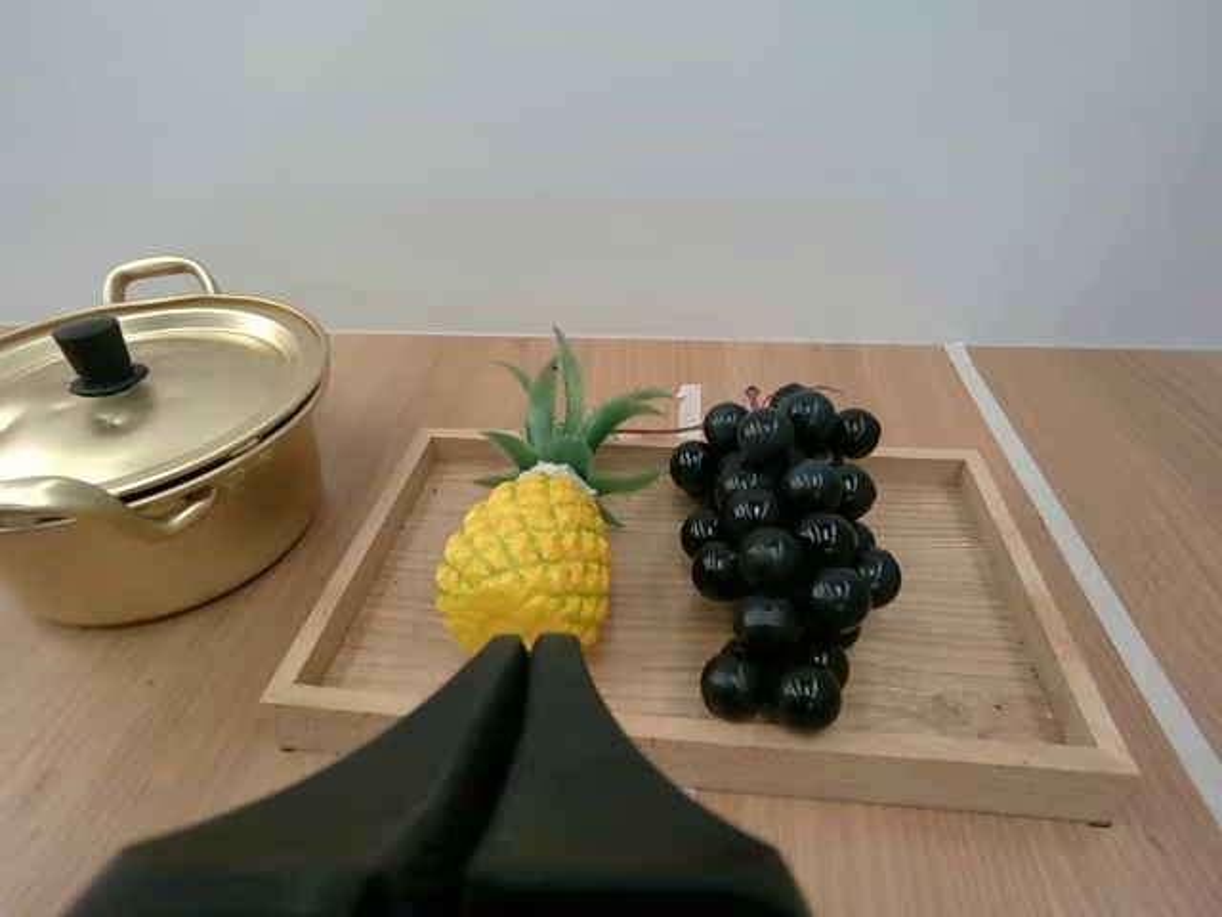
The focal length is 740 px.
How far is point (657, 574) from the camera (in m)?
0.295
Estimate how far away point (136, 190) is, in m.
0.455
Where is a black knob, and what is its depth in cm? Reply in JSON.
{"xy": [90, 342], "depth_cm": 27.7}
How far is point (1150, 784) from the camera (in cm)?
22.5
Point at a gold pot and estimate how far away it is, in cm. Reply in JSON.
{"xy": [159, 449], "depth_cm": 26.5}
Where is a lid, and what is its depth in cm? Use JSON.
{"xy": [218, 367], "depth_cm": 31.1}
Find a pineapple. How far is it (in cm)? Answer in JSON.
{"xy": [524, 572], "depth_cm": 22.2}
